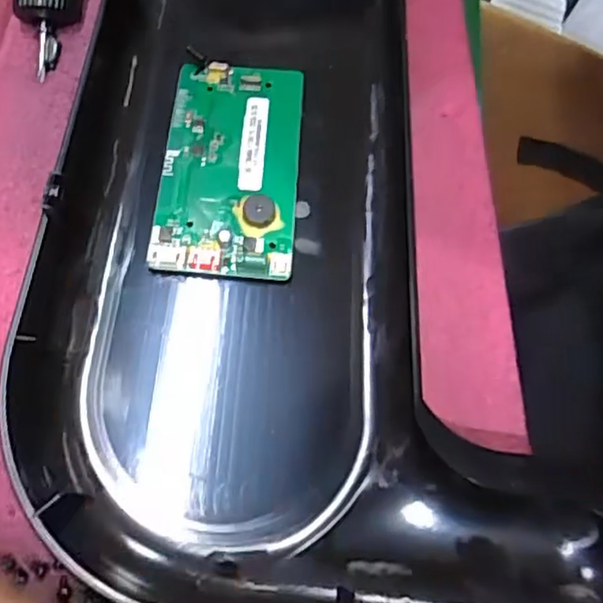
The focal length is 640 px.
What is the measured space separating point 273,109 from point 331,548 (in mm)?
180

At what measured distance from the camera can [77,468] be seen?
0.240 metres

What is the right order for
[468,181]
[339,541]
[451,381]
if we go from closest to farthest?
[339,541] → [451,381] → [468,181]

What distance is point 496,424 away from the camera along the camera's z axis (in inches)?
10.33

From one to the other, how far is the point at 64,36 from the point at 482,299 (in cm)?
24.2

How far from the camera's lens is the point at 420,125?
0.989 feet

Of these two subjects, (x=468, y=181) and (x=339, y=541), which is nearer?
(x=339, y=541)

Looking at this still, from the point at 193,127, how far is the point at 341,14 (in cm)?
22.1

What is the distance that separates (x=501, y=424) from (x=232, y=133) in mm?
161

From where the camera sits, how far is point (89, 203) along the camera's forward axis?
0.267 metres

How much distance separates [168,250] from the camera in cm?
26.0

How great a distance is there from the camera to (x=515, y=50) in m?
0.636

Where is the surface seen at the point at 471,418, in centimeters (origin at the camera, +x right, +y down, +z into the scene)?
(6.2, 4.0, 26.2)

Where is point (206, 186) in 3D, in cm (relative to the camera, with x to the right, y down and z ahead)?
(-4.3, -5.2, 27.5)

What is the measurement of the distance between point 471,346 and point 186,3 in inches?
12.02

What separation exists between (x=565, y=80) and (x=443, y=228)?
17.49 inches

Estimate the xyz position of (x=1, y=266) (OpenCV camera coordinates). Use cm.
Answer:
(-13.0, -1.6, 26.5)

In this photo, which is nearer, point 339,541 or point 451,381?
point 339,541

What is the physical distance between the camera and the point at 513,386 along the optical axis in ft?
0.878

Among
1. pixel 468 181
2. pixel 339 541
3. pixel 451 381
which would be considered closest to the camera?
pixel 339 541

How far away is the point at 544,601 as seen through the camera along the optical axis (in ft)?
0.758

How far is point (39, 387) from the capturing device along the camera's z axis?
245 millimetres
